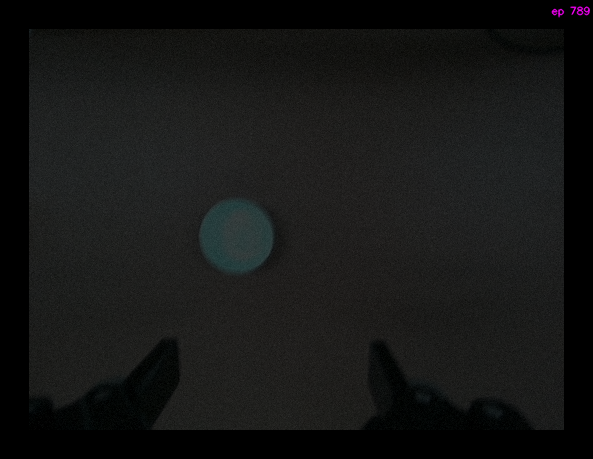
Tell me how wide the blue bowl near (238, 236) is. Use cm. about 12.3 centimeters
